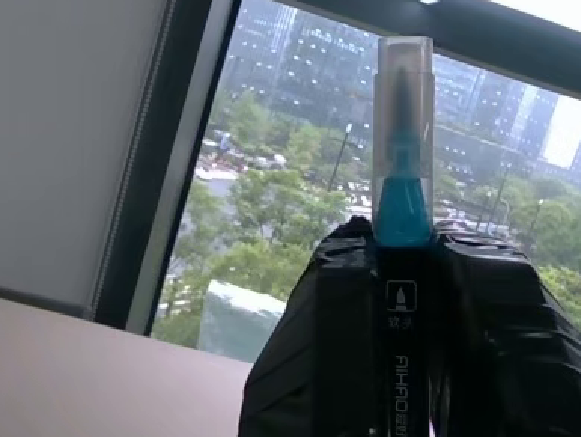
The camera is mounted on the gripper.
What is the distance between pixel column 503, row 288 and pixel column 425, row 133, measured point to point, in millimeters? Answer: 32
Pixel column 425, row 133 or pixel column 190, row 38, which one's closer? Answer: pixel column 425, row 133
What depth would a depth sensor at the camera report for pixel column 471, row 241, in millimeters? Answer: 89
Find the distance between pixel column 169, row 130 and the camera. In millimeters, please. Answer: 727
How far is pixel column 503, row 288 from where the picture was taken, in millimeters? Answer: 71
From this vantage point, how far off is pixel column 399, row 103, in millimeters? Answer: 94
